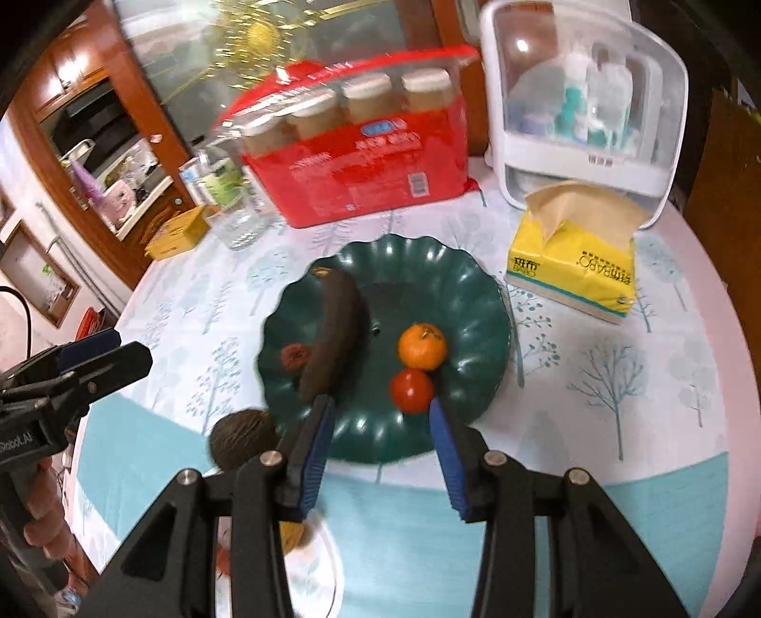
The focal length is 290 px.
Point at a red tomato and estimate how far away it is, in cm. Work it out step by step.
Pixel: (410, 387)
Edge pixels: (389, 391), (433, 391)
Size in the image = 433 - 389 = 44 px
True size ≈ 3.5 cm
Depth = focal length × true size / size in the image = 290 × 3.5 / 44 = 23.1 cm
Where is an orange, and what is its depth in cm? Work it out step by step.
Pixel: (421, 344)
Edge pixels: (398, 342), (447, 350)
Size in the image = √((447 - 398)² + (350 - 342)²) = 50 px
True size ≈ 4.1 cm
Depth = focal length × true size / size in the image = 290 × 4.1 / 50 = 23.8 cm
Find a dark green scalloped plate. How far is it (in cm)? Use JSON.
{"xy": [408, 282], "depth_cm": 30.4}
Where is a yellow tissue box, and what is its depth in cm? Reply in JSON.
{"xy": [571, 249], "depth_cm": 21.6}
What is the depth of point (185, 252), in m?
0.518
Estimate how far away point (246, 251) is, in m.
0.437
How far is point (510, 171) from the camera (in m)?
0.295
